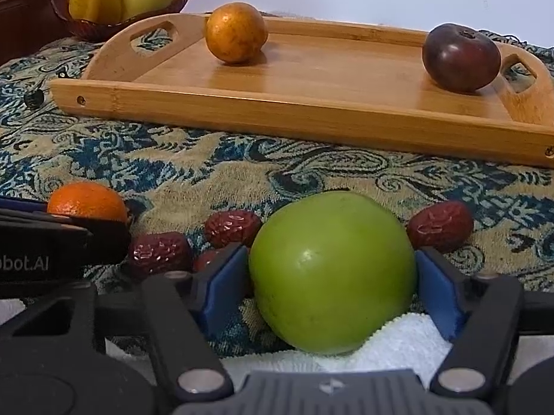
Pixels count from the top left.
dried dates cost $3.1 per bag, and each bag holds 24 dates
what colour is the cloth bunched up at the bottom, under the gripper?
white
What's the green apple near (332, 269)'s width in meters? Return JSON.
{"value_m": 0.05}
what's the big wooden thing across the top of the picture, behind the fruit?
a wooden tray with handles
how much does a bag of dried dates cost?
$3.1
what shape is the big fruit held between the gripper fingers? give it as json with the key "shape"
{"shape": "round"}
